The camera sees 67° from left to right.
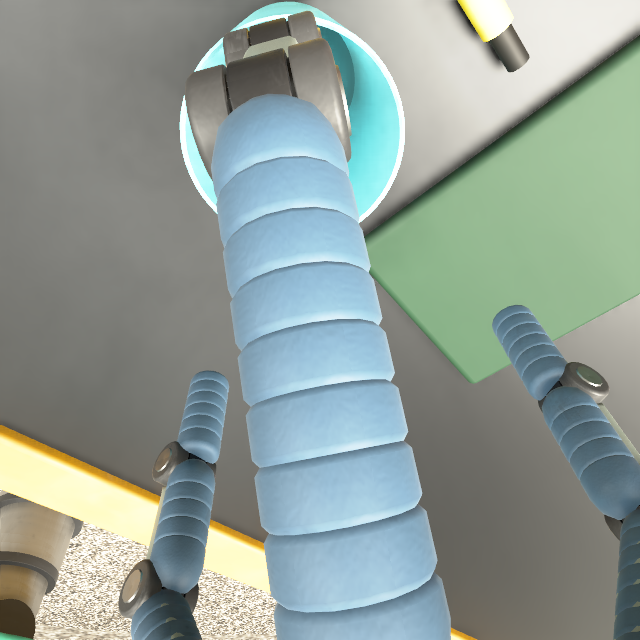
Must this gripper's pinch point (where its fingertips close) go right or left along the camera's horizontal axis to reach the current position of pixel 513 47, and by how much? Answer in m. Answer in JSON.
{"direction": "right", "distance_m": 0.074}

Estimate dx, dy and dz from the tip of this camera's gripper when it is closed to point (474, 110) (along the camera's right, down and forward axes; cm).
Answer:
(6.6, -8.4, 5.2)

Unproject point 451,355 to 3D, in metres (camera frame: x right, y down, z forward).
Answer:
(0.084, 0.023, 0.310)

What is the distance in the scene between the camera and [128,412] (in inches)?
13.33

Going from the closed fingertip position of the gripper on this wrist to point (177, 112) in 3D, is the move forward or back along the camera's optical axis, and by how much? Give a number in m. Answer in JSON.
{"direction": "forward", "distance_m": 0.045}

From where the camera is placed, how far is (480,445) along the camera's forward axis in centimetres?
38.6

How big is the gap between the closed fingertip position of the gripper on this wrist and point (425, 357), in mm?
166

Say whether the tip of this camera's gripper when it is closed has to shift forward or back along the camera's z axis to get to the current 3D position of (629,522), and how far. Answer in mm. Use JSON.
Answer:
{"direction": "back", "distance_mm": 53}

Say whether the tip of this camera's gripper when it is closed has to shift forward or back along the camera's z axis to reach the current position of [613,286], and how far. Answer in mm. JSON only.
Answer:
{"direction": "forward", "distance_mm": 108}

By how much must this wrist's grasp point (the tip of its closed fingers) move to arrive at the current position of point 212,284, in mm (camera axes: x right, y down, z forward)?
(-69, -5, 102)

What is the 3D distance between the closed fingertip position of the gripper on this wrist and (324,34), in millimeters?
104

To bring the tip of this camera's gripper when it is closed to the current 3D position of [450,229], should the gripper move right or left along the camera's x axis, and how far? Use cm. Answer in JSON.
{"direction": "right", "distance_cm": 6.2}

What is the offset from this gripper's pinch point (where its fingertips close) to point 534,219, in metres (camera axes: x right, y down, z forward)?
(0.106, -0.038, 0.078)

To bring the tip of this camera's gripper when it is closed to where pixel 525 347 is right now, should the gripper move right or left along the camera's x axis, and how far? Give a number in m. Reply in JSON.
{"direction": "right", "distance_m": 0.065}

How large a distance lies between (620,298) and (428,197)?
0.465 feet

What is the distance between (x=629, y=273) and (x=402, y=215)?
141 millimetres

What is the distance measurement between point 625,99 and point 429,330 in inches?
5.88

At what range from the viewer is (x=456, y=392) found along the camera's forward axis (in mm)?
346

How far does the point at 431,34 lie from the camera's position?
20.7cm

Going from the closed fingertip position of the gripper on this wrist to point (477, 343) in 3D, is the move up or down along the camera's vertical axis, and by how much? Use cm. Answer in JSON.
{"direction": "down", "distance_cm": 3.0}
